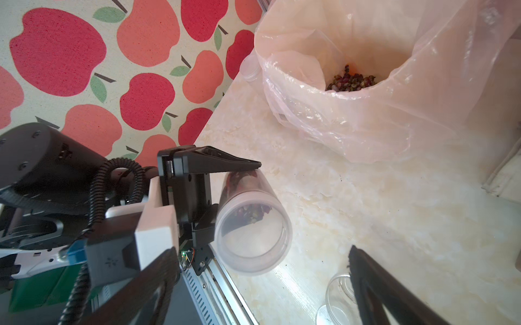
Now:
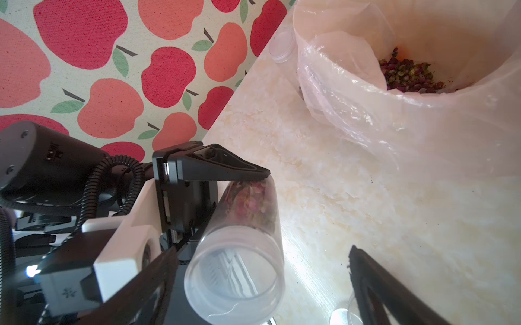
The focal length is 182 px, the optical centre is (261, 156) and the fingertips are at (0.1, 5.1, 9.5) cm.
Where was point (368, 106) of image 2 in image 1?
[316, 106]
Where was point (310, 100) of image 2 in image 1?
[274, 107]
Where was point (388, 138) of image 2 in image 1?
[335, 130]
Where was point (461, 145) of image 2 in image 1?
[384, 128]
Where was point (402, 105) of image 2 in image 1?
[337, 101]
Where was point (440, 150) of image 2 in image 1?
[371, 134]
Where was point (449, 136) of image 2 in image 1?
[374, 122]
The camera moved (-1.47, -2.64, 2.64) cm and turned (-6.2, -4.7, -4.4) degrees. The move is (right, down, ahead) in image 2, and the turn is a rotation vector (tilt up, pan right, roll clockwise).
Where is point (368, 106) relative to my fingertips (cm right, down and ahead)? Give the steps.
Same point in image 1: (316, 106)
Lens distortion: small
Corrected for the turn = (316, 106) rotated by (6.2, 4.7, 4.4) degrees = (340, 88)
Parallax in x = 340 - 368 = -28 px
Pixels from centre = 340 - 261 = 79 px
Depth = (focal length × move right - pixels from centre × move ahead) / parallax = (182 × (-1.47) - 79 × 2.64) / (-28) = (-267.54 - 208.56) / (-28) = -476.1 / (-28) = 17.0 cm
Right of the camera ≈ 10.0 cm
Down from the camera ≈ -4.4 cm
Offset = (right, down, depth) - fingertips = (10.0, -4.4, 17.0) - (0.1, 5.1, 9.5) = (9.9, -9.5, 7.5) cm
Is that point where the fingertips would close? no
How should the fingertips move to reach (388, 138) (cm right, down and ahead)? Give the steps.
Same point in image 1: (335, 130)
Lens distortion: small
Corrected for the turn = (335, 130) rotated by (6.2, 4.7, 4.4) degrees = (357, 115)
Parallax in x = 357 - 388 = -31 px
Pixels from centre = 357 - 261 = 96 px
Depth = (focal length × move right - pixels from centre × move ahead) / parallax = (182 × (-1.47) - 96 × 2.64) / (-31) = (-267.54 - 253.44) / (-31) = -520.98 / (-31) = 16.8 cm
Right of the camera = (x - centre x) × depth / focal length = (388 - 261) × 16.8 / 182 = 11.7 cm
Down from the camera = (y - centre y) × depth / focal length = (138 - 156) × 16.8 / 182 = -1.7 cm
Offset = (right, down, depth) - fingertips = (11.7, -1.7, 16.8) - (0.1, 5.1, 9.5) = (11.6, -6.8, 7.3) cm
Is that point where the fingertips would close? no
